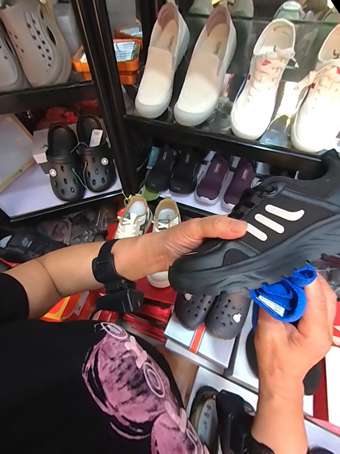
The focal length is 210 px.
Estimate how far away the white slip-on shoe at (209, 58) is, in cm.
48.0
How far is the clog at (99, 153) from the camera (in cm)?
74.5
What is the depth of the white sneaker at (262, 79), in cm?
44.4
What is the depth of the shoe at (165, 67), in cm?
51.3
